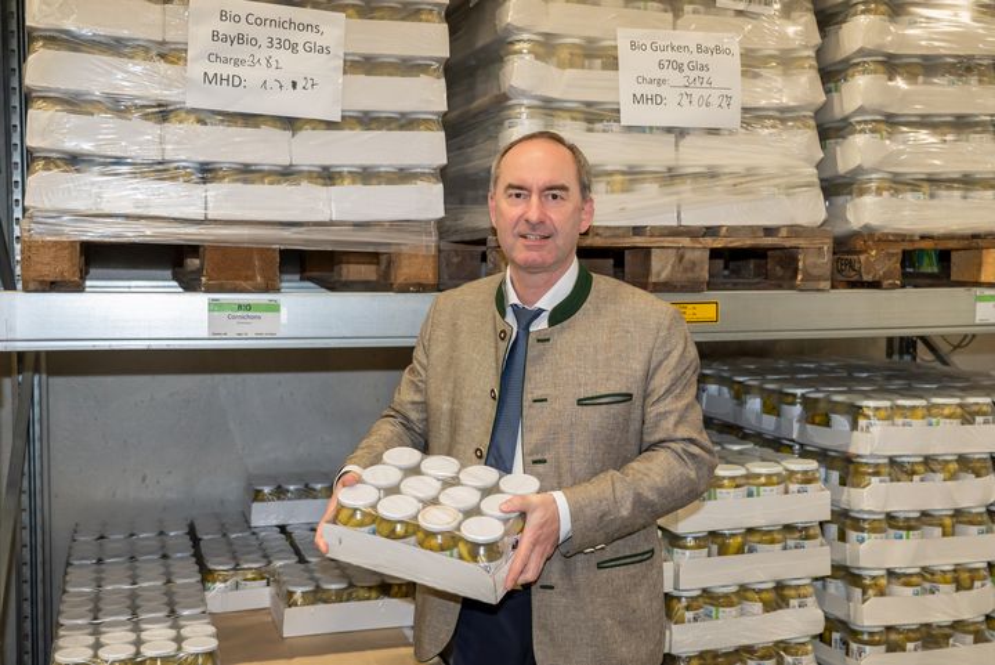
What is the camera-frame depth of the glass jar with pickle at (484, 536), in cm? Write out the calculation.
Edge pixels: (481, 515), (481, 564)
True span across the view ~ 11.0 cm
Span in the image = 564 - 515 = 49 px
Focal length ~ 1100 px
Distance = focal length * true span / span in the image = 1100 * 11.0 / 49 = 246.9 cm
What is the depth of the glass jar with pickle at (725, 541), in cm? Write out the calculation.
Edge pixels: (709, 543), (745, 543)
True span across the view ~ 12.7 cm
Span in the image = 745 - 709 = 36 px
Distance = focal length * true span / span in the image = 1100 * 12.7 / 36 = 388.1 cm
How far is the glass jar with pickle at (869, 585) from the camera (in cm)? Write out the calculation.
Edge pixels: (846, 584), (887, 584)
True span across the view ~ 14.8 cm
Span in the image = 887 - 846 = 41 px
Distance = focal length * true span / span in the image = 1100 * 14.8 / 41 = 397.1 cm
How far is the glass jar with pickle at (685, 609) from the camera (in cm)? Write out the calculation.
Edge pixels: (666, 606), (704, 606)
True span across the view ~ 13.1 cm
Span in the image = 704 - 666 = 38 px
Distance = focal length * true span / span in the image = 1100 * 13.1 / 38 = 379.2 cm
